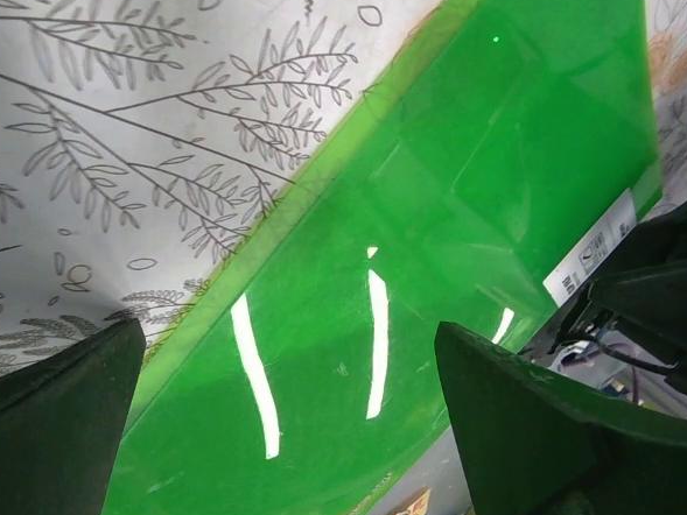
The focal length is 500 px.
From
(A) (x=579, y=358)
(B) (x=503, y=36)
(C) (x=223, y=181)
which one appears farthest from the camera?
(A) (x=579, y=358)

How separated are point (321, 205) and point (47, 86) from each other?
8.8 cm

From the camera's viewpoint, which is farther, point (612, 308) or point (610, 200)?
point (610, 200)

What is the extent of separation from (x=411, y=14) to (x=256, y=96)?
0.051 meters

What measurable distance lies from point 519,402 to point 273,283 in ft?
0.318

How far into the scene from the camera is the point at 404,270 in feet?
0.724

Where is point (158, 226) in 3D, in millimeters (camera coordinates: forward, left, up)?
(129, 49, 8)

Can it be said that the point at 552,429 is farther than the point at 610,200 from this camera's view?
No

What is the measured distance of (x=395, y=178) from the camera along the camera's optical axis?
18.0cm

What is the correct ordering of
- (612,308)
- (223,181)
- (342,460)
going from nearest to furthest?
(223,181), (612,308), (342,460)

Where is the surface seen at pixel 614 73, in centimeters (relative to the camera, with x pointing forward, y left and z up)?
(23.3, -11.8, 8.0)

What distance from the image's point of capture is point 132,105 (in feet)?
0.351

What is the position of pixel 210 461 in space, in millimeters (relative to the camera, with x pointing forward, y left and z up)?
(217, 59, -92)

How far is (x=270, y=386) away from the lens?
211 mm

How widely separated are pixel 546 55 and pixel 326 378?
161 mm

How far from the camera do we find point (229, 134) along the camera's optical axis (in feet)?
0.416

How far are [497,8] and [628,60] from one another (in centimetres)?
10.5

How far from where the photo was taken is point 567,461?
8.0 centimetres

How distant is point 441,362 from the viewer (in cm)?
14.4

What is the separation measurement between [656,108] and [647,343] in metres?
0.238

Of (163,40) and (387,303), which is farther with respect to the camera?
(387,303)

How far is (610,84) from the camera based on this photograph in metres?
0.237

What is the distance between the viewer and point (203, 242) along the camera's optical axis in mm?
143
